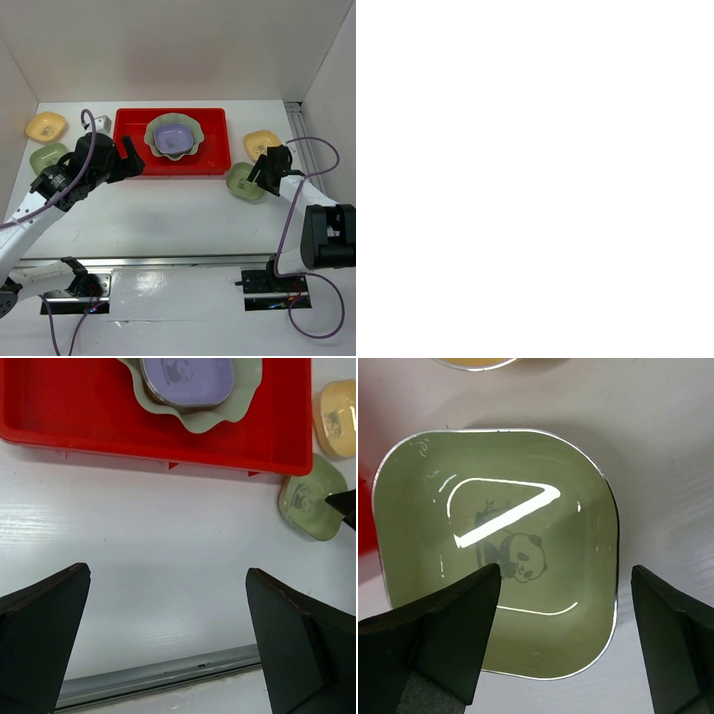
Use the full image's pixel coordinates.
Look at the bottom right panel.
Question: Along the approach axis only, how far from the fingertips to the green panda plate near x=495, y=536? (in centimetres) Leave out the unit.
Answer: 4.1

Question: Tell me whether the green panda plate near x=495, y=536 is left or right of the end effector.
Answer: left

